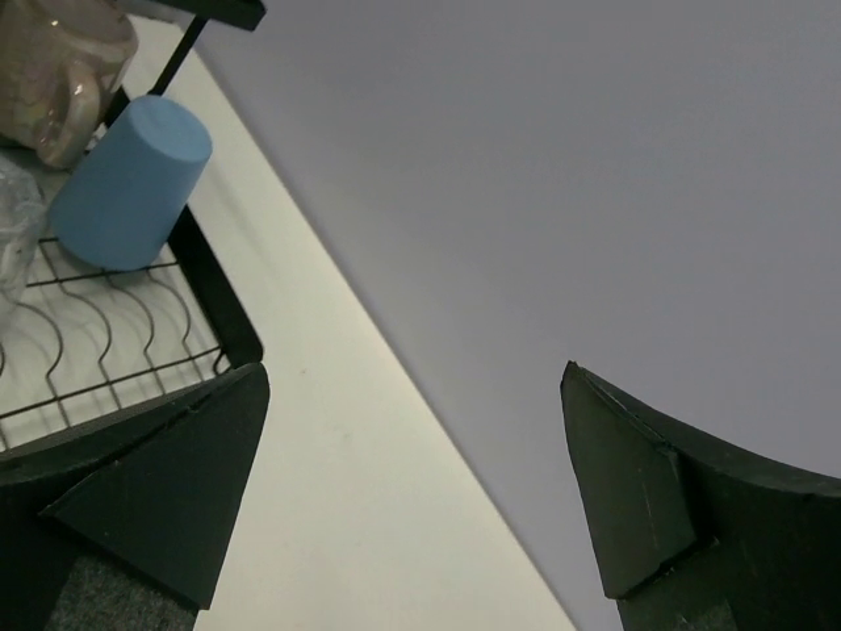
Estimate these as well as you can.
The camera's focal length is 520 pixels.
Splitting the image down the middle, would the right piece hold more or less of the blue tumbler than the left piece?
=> less
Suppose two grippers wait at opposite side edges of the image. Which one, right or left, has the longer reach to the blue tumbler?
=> right
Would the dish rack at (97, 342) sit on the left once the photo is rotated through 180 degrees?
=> no
